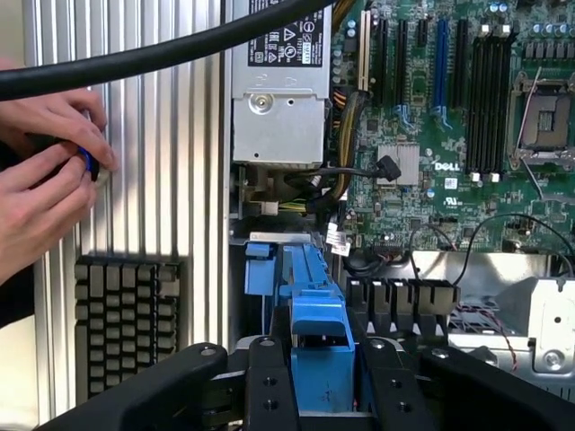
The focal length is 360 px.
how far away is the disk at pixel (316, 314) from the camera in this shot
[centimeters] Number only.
11.8
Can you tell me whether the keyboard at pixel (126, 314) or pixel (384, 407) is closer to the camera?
pixel (384, 407)
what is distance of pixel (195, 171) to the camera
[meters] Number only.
0.418
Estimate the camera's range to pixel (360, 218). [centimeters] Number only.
39.4
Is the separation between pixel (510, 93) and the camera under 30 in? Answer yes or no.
yes
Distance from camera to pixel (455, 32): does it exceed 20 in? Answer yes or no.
no
